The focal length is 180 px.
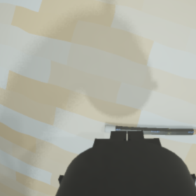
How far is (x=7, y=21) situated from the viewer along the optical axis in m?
0.23

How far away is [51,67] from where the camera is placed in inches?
9.27

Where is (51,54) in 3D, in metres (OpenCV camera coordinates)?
(-0.063, -0.056, 0.231)

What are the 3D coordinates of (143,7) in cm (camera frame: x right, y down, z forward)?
(5.4, -11.2, 19.7)

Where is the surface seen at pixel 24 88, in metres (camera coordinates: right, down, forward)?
(-0.109, -0.011, 0.250)

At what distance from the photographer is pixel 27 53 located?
0.24 m

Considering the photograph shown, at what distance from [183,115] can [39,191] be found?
28.7cm

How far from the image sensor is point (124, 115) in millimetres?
237

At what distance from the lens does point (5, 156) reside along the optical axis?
29.4 centimetres

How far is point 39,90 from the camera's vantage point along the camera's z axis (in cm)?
24.7

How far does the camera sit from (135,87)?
8.85 inches

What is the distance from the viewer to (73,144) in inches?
10.27

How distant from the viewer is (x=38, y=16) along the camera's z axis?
0.22 m
